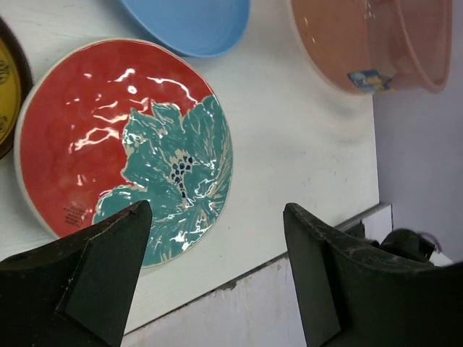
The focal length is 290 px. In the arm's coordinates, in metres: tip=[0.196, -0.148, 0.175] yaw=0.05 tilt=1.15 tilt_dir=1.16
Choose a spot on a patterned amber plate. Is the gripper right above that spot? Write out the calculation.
Patterned amber plate: at (15, 71)
Spot straight below the gripper: (106, 202)
Error right in the picture ≈ -0.072 m
Error up in the picture ≈ 0.099 m
Picture right, in the arm's axes = (cos(yaw), sin(yaw)) = (cos(0.05), sin(0.05)) = (0.999, 0.050)
Picture up, in the arm's axes = (-sin(yaw), cos(yaw)) = (-0.050, 0.999)
Move = error right × picture right + error up × picture up = -0.072 × (0.999, 0.050) + 0.099 × (-0.050, 0.999) = (-0.077, 0.095) m
Target = tip + move = (0.196, -0.148) + (-0.077, 0.095) = (0.119, -0.053) m
Length of the move = √((-0.077)² + 0.095²) = 0.122 m
Lined up (within 0.02 m)? 0.122 ≥ 0.02, so no
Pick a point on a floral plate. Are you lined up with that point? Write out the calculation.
Floral plate: at (123, 126)
Spot straight below the gripper: (106, 202)
Error right in the picture ≈ 0.014 m
Error up in the picture ≈ 0.071 m
Picture right, in the arm's axes = (cos(yaw), sin(yaw)) = (cos(0.05), sin(0.05)) = (0.999, 0.050)
Picture up, in the arm's axes = (-sin(yaw), cos(yaw)) = (-0.050, 0.999)
Move = error right × picture right + error up × picture up = 0.014 × (0.999, 0.050) + 0.071 × (-0.050, 0.999) = (0.010, 0.072) m
Target = tip + move = (0.196, -0.148) + (0.010, 0.072) = (0.206, -0.076) m
Length of the move = √(0.010² + 0.072²) = 0.073 m
Lined up (within 0.02 m)? 0.073 ≥ 0.02, so no
